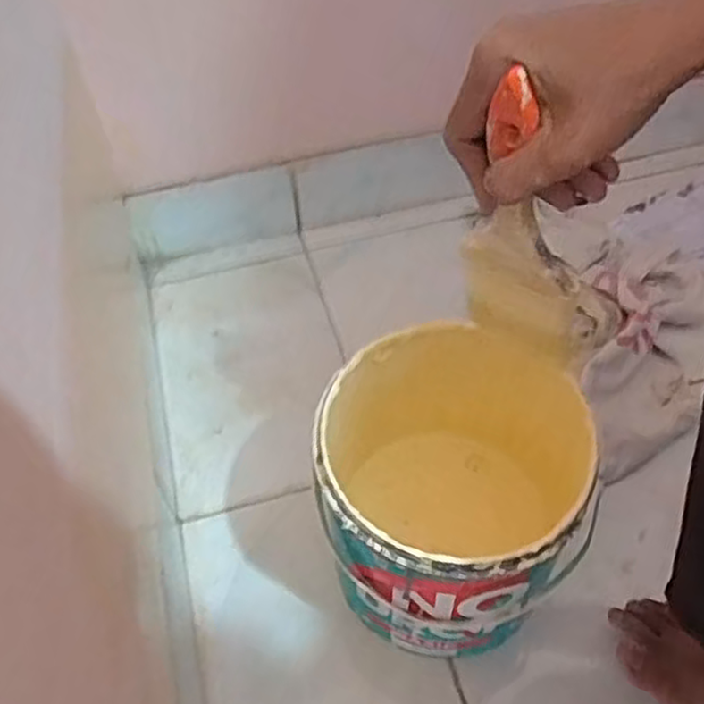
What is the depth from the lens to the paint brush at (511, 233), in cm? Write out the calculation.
Edges: (513, 65), (568, 366)
Actual size across the view ≈ 16.5 cm
Apparent size = √((568 − 513)² + (366 − 65)²) = 306 px
Focal length ≈ 710 px
Distance = focal length × actual size / apparent size = 710 × 16.5 / 306 = 38.3 cm
